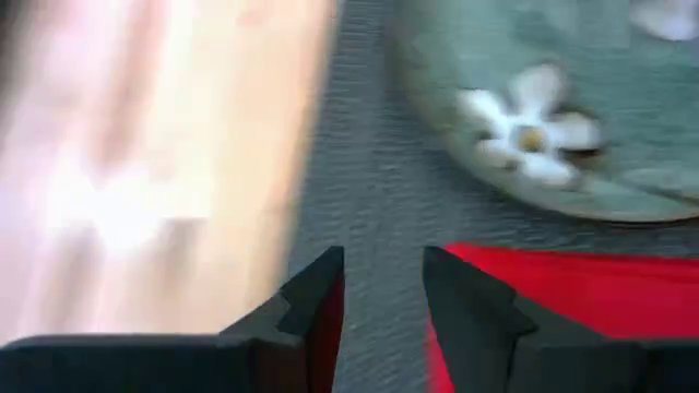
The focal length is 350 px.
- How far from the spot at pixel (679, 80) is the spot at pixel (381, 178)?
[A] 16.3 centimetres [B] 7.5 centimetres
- A
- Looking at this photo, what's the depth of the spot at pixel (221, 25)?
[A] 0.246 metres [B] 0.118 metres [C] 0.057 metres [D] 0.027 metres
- A
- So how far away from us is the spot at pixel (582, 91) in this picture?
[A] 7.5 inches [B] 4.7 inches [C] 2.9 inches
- A
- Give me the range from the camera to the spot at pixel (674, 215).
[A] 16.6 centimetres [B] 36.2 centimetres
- A
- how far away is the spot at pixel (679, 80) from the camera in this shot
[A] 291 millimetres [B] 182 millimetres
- B
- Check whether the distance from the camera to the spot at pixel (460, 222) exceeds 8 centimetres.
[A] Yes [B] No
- A
